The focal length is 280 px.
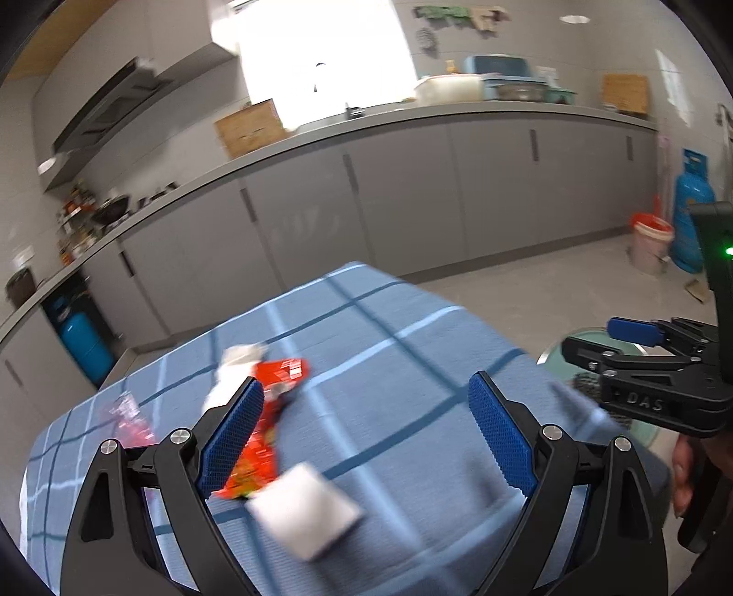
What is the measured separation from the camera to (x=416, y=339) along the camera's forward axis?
0.988ft

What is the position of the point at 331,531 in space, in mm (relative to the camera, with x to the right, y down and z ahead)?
(-19, 139, 128)

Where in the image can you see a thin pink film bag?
[131,419]

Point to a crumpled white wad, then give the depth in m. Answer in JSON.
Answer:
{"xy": [236, 371], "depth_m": 0.298}

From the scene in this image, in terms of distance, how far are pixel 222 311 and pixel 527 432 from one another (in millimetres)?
1469

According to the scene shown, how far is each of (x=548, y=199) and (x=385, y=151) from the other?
817mm

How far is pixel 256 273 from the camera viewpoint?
48.19 inches

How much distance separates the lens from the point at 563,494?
0.04m

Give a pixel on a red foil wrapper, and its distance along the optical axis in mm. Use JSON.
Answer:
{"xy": [261, 440], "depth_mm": 219}

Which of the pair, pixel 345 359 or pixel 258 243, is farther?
pixel 258 243

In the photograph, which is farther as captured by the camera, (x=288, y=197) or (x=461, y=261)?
(x=461, y=261)

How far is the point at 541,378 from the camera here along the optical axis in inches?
8.16

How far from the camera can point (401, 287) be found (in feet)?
1.32

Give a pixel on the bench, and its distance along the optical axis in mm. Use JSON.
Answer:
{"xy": [412, 358], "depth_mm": 280}

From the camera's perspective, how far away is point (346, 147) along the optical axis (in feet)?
3.17

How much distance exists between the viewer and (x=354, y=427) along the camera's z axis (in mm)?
228

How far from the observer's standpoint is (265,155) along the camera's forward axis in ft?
3.12

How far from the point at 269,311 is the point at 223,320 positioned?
1092mm

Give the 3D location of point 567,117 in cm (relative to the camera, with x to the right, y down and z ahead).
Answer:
(96.2, -86.5, 85.1)

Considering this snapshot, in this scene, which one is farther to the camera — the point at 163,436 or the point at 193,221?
the point at 193,221

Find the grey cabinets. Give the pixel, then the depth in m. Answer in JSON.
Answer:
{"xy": [412, 202], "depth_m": 1.098}

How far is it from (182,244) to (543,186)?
1713 mm
